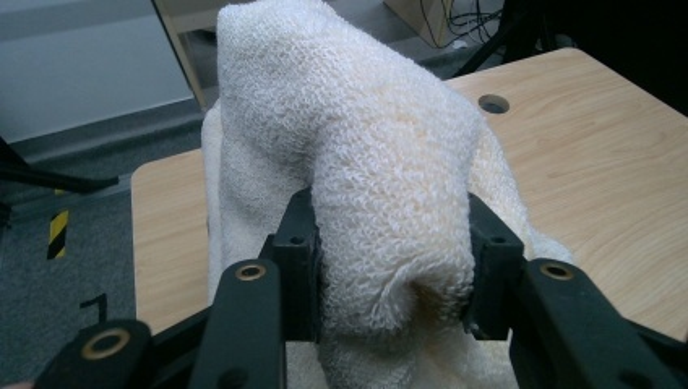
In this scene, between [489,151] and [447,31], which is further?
[447,31]

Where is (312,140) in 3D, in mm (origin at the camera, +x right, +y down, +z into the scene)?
(-8, -14, 93)

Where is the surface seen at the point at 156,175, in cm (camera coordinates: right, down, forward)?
(-25.7, -2.6, 48.1)

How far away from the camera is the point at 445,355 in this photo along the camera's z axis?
9.3cm

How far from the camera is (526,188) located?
18.01 inches

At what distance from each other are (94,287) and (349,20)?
1706 millimetres

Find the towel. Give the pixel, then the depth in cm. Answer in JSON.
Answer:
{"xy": [382, 195], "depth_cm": 7.8}

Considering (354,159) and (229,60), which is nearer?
(354,159)

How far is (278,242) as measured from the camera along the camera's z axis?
76 millimetres

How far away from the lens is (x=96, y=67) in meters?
1.209

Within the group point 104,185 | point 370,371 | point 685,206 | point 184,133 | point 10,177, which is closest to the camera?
point 370,371

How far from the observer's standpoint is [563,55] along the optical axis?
64.0 centimetres

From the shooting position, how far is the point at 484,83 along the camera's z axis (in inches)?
23.45

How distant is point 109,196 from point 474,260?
1.416 meters

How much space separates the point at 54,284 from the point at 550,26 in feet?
6.372

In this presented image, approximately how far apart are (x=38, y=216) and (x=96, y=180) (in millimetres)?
212

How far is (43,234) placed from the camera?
3.704 ft

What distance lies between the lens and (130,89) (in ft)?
4.303
